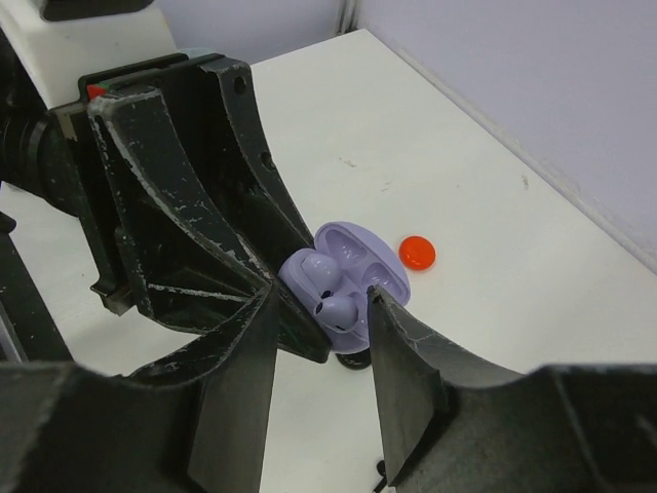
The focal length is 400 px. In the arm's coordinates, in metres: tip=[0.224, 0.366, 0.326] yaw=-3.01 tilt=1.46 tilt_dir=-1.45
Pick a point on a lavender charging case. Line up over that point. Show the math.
Lavender charging case: at (365, 262)
Going straight down, the gripper lands at: (321, 299)
Offset right in the picture ≈ 0.017 m
Offset up in the picture ≈ 0.017 m
Picture right, in the arm's axes = (cos(yaw), sin(yaw)) = (cos(-3.01), sin(-3.01)) = (-0.991, -0.131)
Picture up, in the arm's axes = (-sin(yaw), cos(yaw)) = (0.131, -0.991)
Move = offset right × picture right + offset up × picture up = 0.017 × (-0.991, -0.131) + 0.017 × (0.131, -0.991) = (-0.015, -0.019) m
Target = tip + move = (0.224, 0.366) + (-0.015, -0.019) = (0.209, 0.347) m
Distance to move = √((-0.015)² + (-0.019)²) = 0.024 m
Already lined up (within 0.02 m)? 0.024 ≥ 0.02, so no
